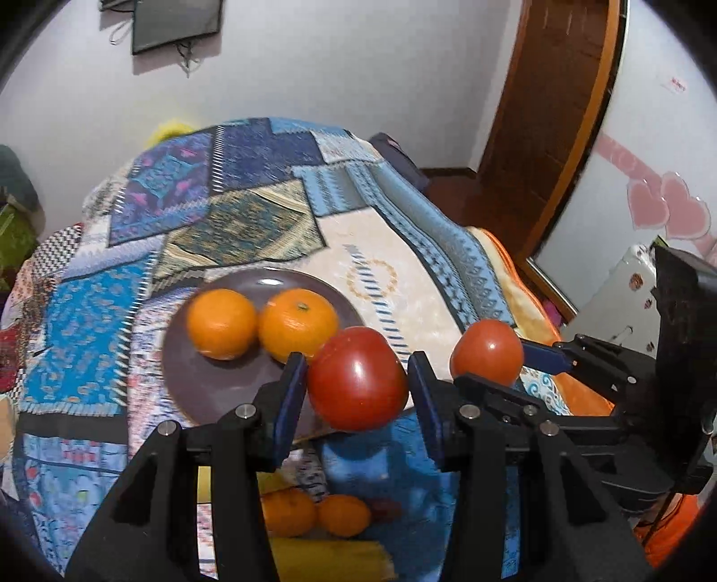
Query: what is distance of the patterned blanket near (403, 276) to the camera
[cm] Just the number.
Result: 30.5
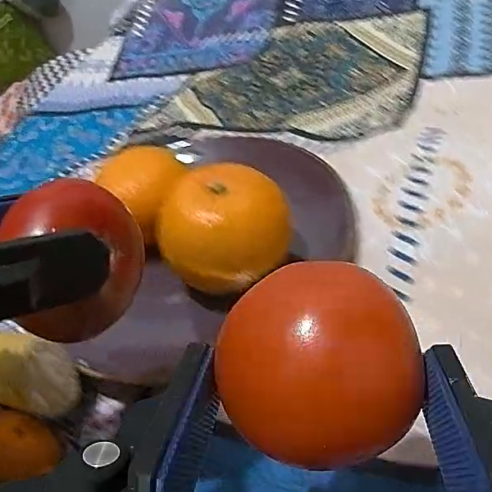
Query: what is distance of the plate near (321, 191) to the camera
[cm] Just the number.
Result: 29.4
